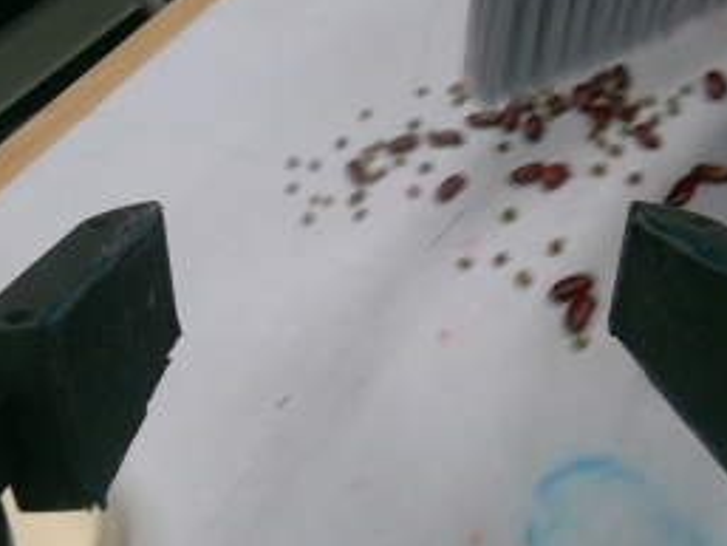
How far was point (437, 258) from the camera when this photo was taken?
246 millimetres

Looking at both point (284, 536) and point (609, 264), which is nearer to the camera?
point (284, 536)

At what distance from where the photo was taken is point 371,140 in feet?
1.005

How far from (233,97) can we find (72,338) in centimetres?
32.3

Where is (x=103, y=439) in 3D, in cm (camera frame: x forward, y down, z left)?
(8.0, 2.2, 3.4)

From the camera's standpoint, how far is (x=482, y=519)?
0.588 feet

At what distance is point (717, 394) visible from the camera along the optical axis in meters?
0.082

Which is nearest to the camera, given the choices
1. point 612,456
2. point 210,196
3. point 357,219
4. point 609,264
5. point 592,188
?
point 612,456

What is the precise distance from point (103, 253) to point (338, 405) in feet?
0.471

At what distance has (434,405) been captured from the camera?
0.675ft

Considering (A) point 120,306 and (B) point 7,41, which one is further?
(B) point 7,41

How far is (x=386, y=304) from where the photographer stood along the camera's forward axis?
239 millimetres

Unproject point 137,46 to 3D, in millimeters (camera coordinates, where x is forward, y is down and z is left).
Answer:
(504, -186, 186)

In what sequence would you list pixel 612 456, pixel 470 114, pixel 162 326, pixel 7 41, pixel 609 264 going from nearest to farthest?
pixel 162 326 < pixel 612 456 < pixel 609 264 < pixel 470 114 < pixel 7 41

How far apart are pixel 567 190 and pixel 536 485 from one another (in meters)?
0.121

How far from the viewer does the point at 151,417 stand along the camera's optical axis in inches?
9.34

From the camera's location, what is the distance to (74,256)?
8.5cm

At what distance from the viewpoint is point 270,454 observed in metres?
0.212

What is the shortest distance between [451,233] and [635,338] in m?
0.156

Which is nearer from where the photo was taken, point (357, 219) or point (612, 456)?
point (612, 456)

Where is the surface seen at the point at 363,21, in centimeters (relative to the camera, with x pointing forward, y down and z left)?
(38.4, -15.7, 0.0)

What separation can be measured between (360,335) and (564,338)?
0.241 ft

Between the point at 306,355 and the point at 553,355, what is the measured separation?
9.0 cm
